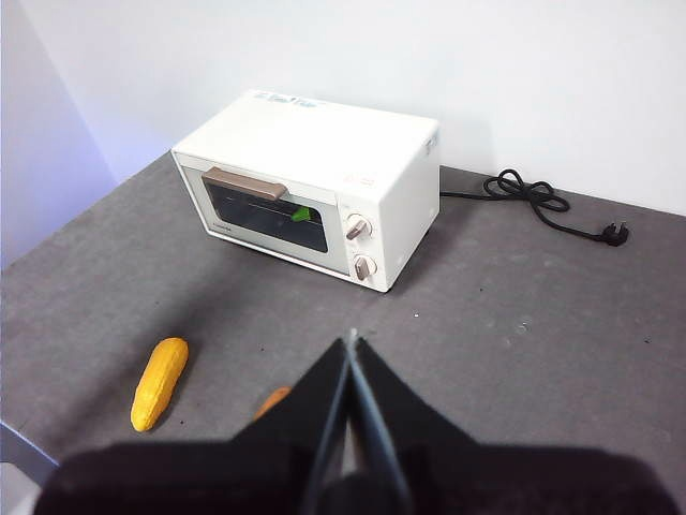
Find which of the spot at pixel column 599, row 440 and the spot at pixel column 379, row 441 lies farther from the camera.
Answer: The spot at pixel column 599, row 440
What's the distance between the spot at pixel column 599, row 440 and the spot at pixel column 448, row 40? No need to be exact.
Answer: 0.62 m
If I'm looking through this camera, how far away is the spot at pixel column 418, row 446? No need to be exact.
Answer: 0.07 m
Determine whether the spot at pixel column 400, row 53 is positioned at a distance of less than 1 m from the camera. Answer yes or no.
Answer: Yes
How far apart are the spot at pixel column 43, row 264 and the spot at pixel column 418, row 446 in real space, point to point? No need to be exact.
Answer: 0.99 m
